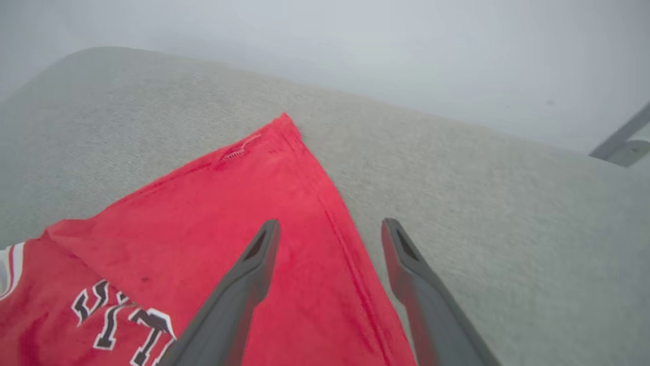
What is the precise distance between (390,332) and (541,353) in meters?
0.109

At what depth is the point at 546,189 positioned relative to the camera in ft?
0.804

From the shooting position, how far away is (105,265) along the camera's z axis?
0.192 meters

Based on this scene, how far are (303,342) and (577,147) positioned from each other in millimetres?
514

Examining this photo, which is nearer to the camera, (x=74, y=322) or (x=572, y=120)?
(x=74, y=322)

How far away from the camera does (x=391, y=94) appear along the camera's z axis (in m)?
0.462

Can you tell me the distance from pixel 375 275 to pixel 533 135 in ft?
1.351

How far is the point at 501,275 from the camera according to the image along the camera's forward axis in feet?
0.655

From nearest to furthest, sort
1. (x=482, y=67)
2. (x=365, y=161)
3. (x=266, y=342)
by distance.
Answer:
(x=266, y=342) < (x=365, y=161) < (x=482, y=67)

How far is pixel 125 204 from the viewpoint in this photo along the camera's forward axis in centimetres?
23.8

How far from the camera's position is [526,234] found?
8.59 inches

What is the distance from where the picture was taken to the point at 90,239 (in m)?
0.209

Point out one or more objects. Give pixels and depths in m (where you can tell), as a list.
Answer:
- red hem (285,168): 0.261 m
- metal leg (622,140)

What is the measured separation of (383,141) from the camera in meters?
0.282

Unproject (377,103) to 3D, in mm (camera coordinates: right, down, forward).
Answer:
(67, -99, 320)

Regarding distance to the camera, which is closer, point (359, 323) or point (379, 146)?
point (359, 323)

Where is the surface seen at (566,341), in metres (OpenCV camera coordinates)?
(0.177, 0.116, 0.174)

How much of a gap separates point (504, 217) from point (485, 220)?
1.9 cm
